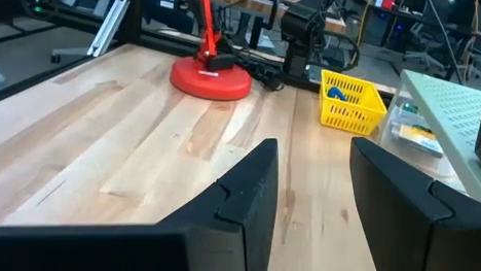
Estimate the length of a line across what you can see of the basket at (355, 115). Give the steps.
Real span ≈ 11.5 cm
Edge pixels: (319, 96), (384, 113)
Span in the image = √((384 - 319)² + (113 - 96)²) = 67 px
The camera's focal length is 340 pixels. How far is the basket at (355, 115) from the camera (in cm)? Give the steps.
Depth = focal length · real span / span in the image = 340 · 11.5 / 67 = 58.4 cm
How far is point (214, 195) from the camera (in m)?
0.068
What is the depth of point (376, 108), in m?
0.621
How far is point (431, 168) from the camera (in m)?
0.541
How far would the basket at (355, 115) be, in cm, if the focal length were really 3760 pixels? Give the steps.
Depth = focal length · real span / span in the image = 3760 · 11.5 / 67 = 645.4 cm
